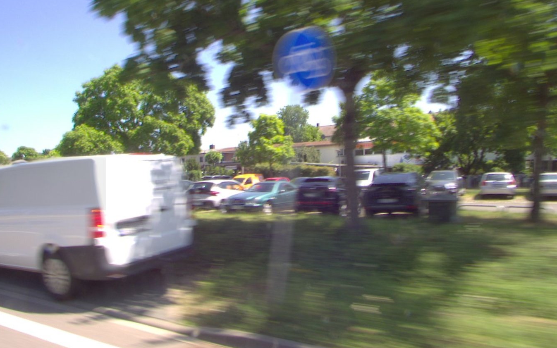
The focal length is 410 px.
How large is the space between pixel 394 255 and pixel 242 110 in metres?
5.11

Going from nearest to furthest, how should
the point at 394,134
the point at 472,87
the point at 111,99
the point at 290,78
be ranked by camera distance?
the point at 290,78, the point at 472,87, the point at 394,134, the point at 111,99

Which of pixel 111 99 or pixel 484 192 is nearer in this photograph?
pixel 484 192

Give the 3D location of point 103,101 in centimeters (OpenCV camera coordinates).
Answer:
(-1801, -713, 4096)

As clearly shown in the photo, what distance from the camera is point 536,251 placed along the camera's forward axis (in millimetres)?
4896

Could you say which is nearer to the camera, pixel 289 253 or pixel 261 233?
pixel 289 253

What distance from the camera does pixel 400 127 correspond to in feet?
94.6

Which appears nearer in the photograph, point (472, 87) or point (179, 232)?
point (179, 232)

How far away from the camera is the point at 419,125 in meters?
28.2

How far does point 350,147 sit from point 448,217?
18.2ft

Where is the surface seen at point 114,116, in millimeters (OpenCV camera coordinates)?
(-16088, -5442, 39064)

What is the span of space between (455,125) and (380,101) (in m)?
14.7

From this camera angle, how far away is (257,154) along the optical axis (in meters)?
35.3

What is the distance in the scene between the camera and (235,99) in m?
8.64

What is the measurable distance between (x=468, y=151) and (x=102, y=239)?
4398 centimetres

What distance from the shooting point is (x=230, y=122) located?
9.31 meters

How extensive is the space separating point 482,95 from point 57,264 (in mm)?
12859

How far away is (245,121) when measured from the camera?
905cm

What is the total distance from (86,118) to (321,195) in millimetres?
36407

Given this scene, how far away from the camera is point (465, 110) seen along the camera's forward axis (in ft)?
39.6

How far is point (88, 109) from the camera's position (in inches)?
1625

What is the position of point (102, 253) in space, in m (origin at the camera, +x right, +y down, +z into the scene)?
(-2.18, 0.95, 4.88)

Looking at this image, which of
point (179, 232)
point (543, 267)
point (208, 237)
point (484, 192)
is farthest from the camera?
point (484, 192)
